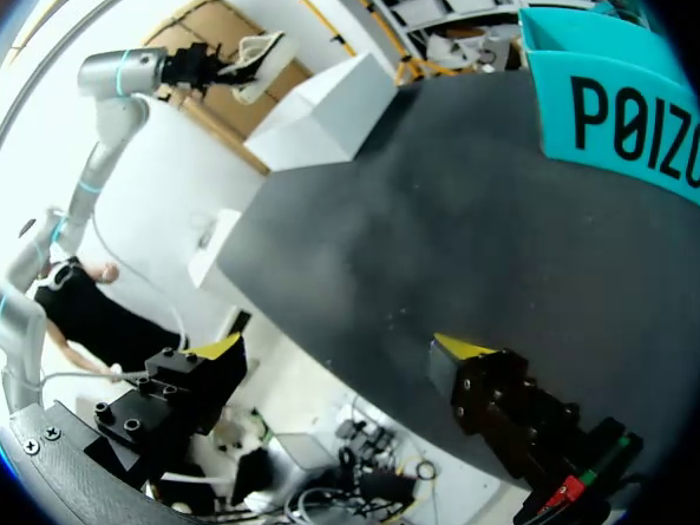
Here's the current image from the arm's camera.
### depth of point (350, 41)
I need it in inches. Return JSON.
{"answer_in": 62.9}

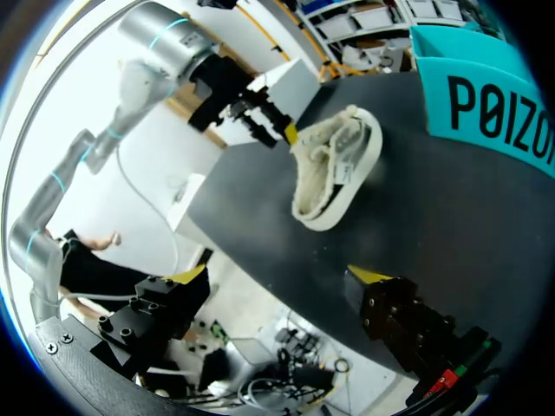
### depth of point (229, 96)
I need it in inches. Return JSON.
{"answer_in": 8.6}

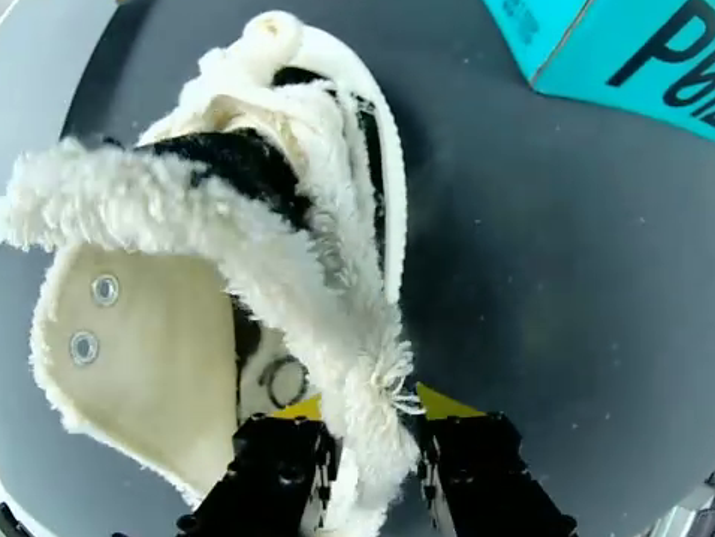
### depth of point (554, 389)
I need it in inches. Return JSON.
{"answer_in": 5.3}

